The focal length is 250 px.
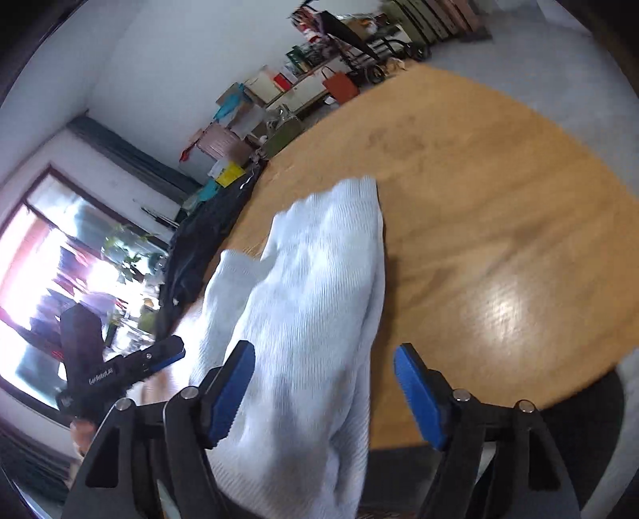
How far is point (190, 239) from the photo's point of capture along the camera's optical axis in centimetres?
62.1

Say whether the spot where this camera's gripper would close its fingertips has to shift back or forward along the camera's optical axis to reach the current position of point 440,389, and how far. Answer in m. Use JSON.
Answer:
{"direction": "back", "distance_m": 0.051}

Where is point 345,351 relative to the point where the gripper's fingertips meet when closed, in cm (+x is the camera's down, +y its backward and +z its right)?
(1.9, -5.3, 1.7)

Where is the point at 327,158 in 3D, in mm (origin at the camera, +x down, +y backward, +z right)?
(-235, -440, 11)

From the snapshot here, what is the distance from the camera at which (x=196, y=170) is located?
2785 mm

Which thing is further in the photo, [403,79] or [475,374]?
[403,79]

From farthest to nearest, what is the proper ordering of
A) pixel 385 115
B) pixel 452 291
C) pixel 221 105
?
pixel 221 105 > pixel 385 115 > pixel 452 291

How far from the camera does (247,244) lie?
1.632 ft

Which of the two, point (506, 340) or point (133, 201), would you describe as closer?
point (506, 340)

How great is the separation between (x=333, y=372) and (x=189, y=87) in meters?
3.207

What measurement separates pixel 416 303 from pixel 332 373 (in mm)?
93

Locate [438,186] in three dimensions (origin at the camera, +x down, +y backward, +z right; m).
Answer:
(-0.102, -0.237, 0.129)

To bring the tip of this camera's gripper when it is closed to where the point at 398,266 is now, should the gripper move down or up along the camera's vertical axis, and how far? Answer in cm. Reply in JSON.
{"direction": "up", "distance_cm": 4.8}

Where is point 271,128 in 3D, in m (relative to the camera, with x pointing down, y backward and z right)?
(-1.452, -2.015, -0.488)

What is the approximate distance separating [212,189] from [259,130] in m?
0.963

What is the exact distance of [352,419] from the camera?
176mm

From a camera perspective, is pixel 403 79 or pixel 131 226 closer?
pixel 403 79

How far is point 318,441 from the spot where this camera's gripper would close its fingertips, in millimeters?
91

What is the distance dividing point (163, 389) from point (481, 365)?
2.234 ft

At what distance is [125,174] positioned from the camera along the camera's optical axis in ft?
7.310

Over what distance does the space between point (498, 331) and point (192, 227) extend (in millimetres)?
728

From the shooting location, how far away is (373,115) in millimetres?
415

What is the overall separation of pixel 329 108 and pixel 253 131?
2.860 feet

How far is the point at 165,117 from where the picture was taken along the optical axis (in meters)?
2.096

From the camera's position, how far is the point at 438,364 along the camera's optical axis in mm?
166

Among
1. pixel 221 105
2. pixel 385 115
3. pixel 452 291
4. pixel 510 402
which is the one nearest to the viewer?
pixel 510 402

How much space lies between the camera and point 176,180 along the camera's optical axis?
2.740 meters
